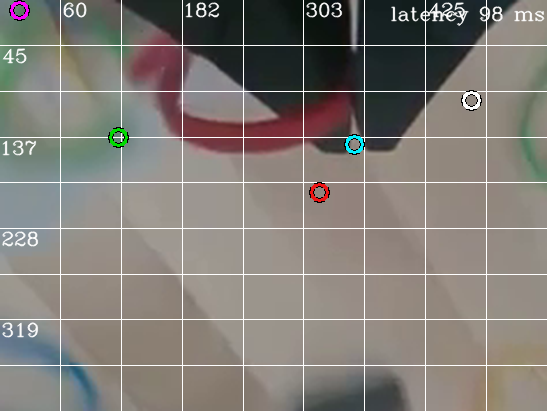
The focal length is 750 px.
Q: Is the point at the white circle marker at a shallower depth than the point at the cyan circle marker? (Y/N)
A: N.
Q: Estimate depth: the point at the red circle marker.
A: 33.0 cm.
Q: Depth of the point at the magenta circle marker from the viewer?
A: 30.3 cm.
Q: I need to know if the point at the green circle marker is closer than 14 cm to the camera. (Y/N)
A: N.
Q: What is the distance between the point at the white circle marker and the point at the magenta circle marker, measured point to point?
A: 18.1 cm.
